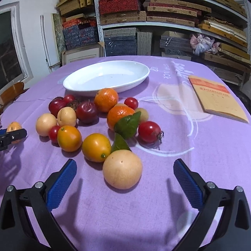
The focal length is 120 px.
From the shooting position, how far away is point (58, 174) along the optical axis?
0.08m

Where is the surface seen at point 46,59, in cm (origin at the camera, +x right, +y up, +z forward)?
(-104.5, 87.5, 112.3)

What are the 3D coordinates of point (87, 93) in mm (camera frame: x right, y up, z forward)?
(-83, 70, 247)

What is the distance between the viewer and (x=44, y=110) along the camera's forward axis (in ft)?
0.88

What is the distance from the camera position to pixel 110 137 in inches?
7.33

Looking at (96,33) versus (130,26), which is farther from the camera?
(96,33)

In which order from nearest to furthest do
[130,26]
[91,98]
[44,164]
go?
1. [44,164]
2. [91,98]
3. [130,26]

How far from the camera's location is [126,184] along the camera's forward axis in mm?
114

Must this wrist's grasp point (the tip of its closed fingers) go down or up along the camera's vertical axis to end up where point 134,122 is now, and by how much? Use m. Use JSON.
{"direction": "up", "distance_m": 0.041}

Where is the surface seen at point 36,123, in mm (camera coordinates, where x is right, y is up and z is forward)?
(-167, 4, 177)

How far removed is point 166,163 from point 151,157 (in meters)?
0.02

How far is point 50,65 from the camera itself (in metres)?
1.21

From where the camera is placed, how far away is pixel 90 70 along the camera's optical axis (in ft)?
1.30

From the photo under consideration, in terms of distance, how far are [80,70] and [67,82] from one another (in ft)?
0.33

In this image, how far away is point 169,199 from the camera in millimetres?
110

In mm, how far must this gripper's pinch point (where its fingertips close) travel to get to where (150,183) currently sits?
43

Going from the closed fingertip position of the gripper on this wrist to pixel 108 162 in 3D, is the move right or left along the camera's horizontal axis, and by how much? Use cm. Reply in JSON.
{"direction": "left", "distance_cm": 1.9}

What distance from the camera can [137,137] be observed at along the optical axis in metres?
0.18

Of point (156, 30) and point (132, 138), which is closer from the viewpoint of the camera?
point (132, 138)

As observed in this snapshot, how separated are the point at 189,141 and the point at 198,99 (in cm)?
15.5

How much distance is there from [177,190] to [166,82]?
29.2 centimetres

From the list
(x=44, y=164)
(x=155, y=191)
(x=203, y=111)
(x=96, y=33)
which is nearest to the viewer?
(x=155, y=191)

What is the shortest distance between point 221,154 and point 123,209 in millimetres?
165

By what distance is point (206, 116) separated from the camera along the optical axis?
0.21m

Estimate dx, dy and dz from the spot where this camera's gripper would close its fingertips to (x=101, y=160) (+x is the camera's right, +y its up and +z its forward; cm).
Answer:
(-2.9, -0.4, 0.8)

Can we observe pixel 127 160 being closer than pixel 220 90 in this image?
Yes

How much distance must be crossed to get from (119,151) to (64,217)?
4.35 inches
